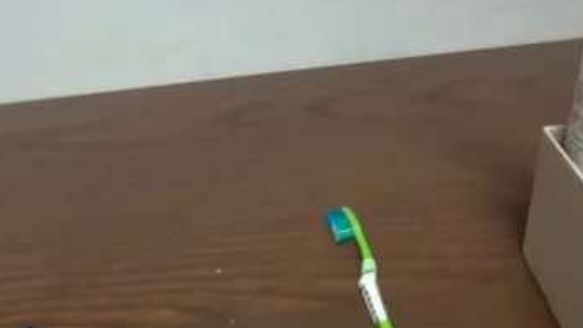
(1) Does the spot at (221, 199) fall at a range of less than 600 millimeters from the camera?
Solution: yes
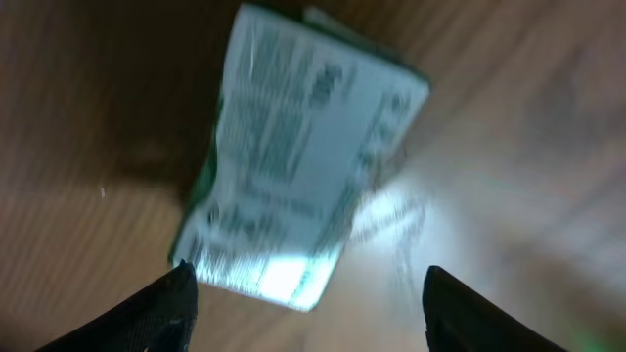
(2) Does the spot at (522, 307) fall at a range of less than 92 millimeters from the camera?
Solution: no
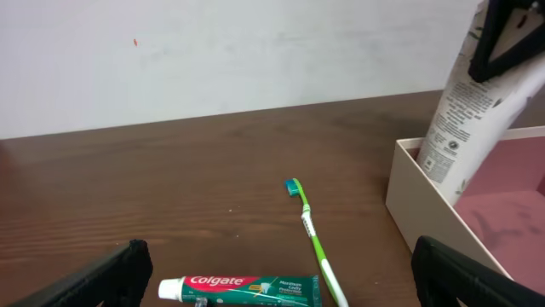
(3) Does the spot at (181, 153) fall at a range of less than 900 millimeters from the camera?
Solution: yes
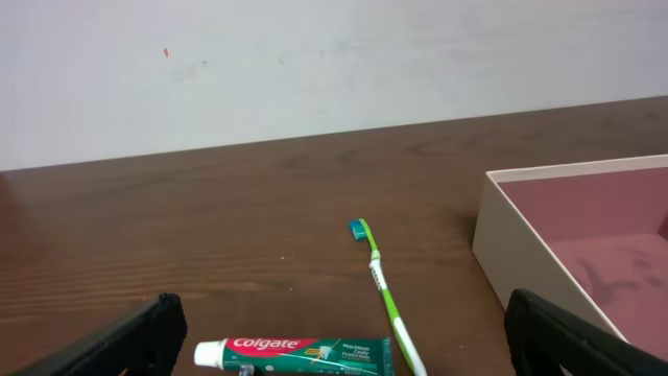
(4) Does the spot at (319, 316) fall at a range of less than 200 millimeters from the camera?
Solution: no
